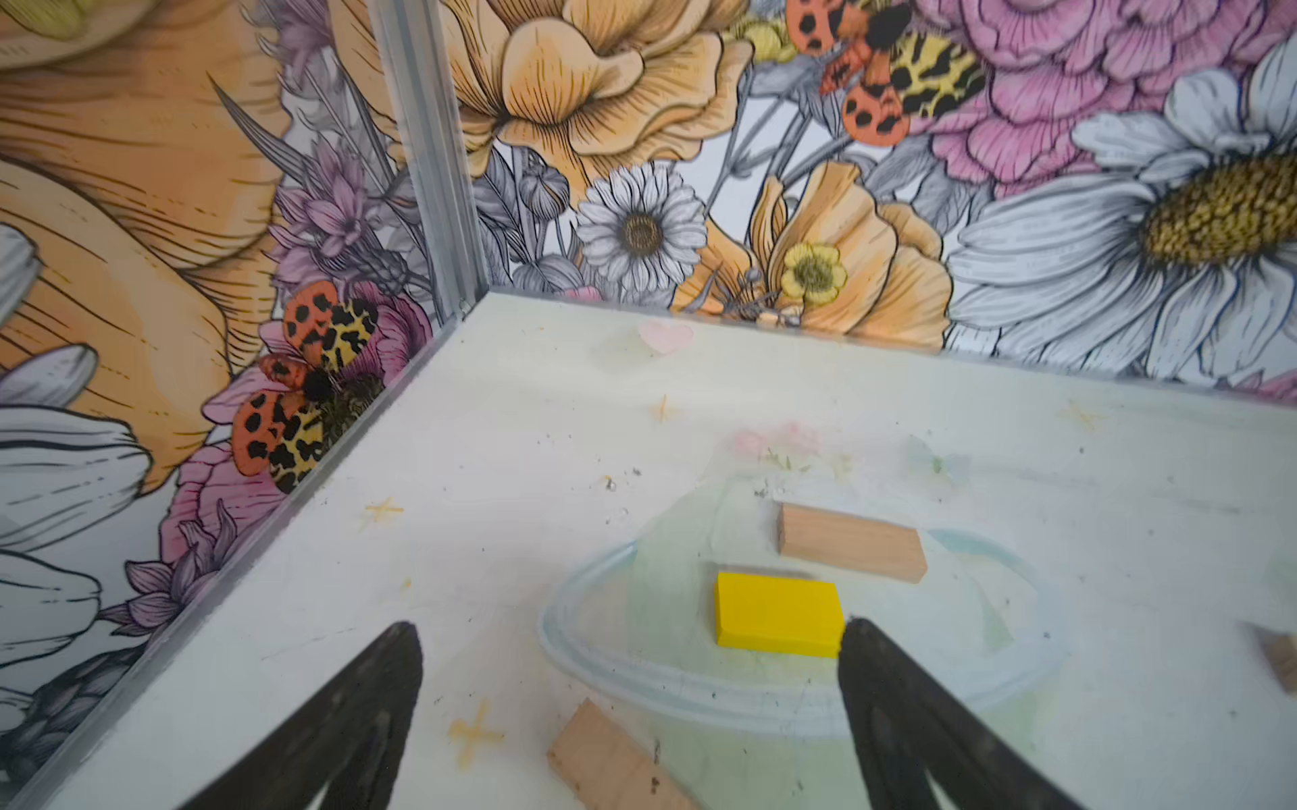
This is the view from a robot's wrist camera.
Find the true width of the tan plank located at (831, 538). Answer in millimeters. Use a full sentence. The tan plank located at (831, 538) has a width of 28 millimeters.
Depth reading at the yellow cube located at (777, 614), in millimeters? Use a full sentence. From where the picture was taken, the yellow cube located at (777, 614) is about 224 millimeters away.
